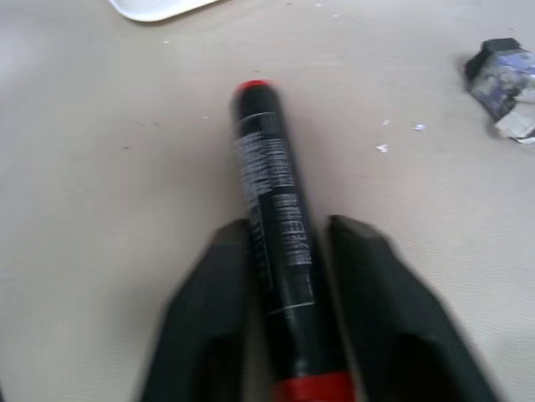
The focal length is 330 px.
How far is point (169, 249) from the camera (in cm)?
10.4
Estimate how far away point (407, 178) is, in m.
0.115
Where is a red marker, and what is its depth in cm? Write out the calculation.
Location: (280, 250)
Edge pixels: (253, 252), (316, 238)
Size in pixels = √((316 − 253)² + (252 − 238)²) = 65 px
Actual size ≈ 1.7 cm
Distance from the camera = focal length × actual size ÷ size in pixels = 330 × 1.7 ÷ 65 = 8.6 cm
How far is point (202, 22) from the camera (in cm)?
16.5
